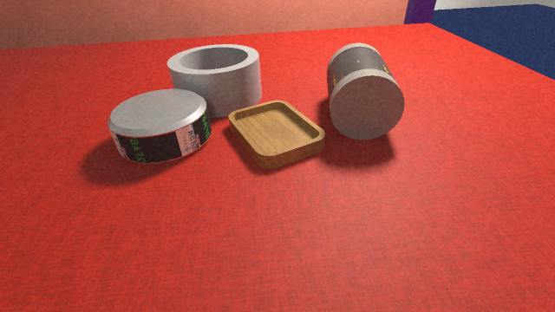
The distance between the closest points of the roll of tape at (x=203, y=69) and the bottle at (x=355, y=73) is 74 millimeters.
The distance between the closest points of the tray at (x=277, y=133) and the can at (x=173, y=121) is 18 millimeters.
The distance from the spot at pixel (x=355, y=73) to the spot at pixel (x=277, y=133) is 86 millimeters.
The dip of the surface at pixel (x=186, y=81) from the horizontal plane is 90°.
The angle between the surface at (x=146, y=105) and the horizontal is 0°.
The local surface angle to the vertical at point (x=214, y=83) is 0°.
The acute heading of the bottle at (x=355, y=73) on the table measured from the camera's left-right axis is 85°.
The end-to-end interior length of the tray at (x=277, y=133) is 79 millimeters.
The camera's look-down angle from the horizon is 37°.
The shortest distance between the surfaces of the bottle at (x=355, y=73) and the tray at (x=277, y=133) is 10 millimeters.
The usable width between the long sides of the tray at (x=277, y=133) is 56 millimeters.
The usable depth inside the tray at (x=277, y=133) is 8 millimeters.
